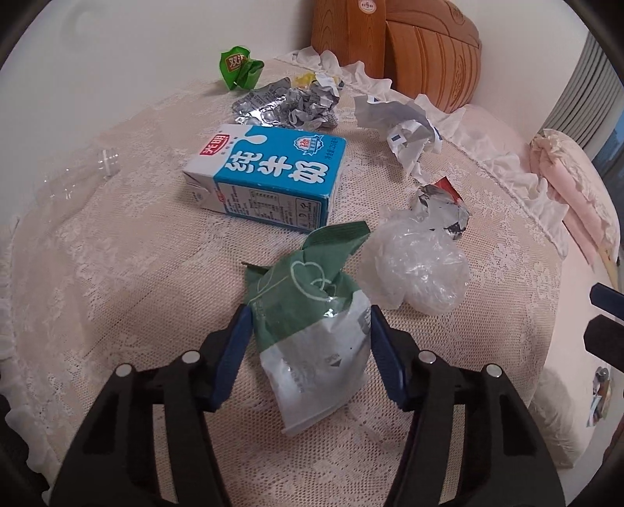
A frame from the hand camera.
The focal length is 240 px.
front-most of the green wrapper at pixel (240, 66), the blue milk carton at pixel (269, 176) = blue milk carton
the point at (338, 381) → the green wrapper at pixel (240, 66) length (inches) = 13.6
depth reading for the point at (166, 214) (inches) = 6.8
the point at (433, 112) camera range (inches) = 10.8
the point at (386, 376) range from camera (inches) = 3.3
